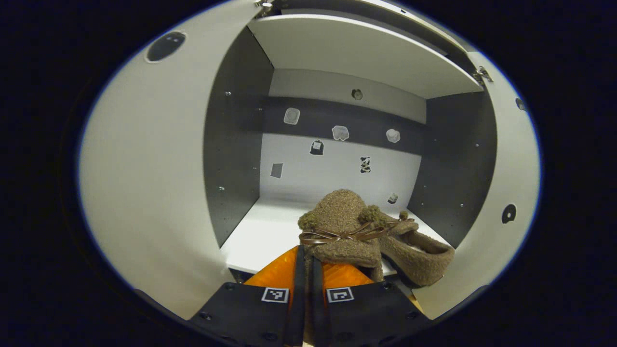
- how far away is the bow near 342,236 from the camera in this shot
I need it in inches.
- It's roughly 5 inches from the lens.
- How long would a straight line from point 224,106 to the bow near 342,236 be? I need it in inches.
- ~9 inches
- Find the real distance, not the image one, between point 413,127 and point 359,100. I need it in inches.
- 8 inches or so.
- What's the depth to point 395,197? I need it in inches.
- It's about 18 inches away.
